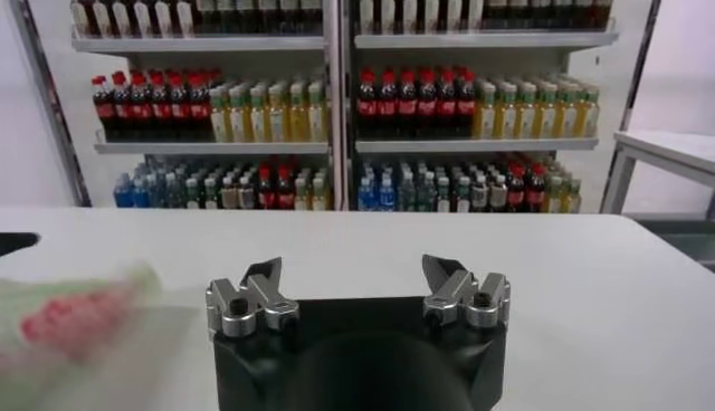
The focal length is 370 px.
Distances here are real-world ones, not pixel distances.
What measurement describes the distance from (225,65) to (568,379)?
1674 mm

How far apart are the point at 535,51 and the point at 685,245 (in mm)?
1428

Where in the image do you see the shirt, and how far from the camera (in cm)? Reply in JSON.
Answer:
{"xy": [67, 325], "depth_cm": 35.5}

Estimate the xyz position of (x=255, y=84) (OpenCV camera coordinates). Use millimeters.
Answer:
(-421, -497, 1463)

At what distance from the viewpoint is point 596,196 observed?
1.48 meters

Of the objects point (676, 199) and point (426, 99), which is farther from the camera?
point (676, 199)

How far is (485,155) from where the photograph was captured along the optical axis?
1.60 meters

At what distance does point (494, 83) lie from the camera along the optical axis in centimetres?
137.5

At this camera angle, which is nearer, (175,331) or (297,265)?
(175,331)

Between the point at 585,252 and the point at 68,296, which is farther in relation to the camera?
the point at 585,252

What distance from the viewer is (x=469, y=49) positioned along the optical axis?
152.0cm

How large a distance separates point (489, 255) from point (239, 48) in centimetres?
118.2

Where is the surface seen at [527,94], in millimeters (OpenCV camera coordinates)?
(584, -406, 1296)

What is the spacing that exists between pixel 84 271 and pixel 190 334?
20.1 cm

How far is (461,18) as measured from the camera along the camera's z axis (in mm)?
1260

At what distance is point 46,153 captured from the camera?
83.08 inches

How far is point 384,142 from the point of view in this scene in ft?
4.38

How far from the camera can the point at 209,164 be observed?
64.94 inches
